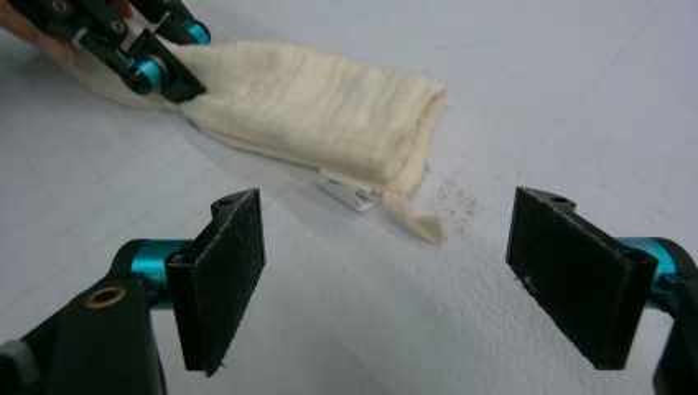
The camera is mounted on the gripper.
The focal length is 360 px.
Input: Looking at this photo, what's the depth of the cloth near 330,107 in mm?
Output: 181 mm.
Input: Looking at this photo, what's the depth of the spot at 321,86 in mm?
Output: 190 mm.
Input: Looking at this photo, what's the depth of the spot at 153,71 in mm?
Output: 185 mm.
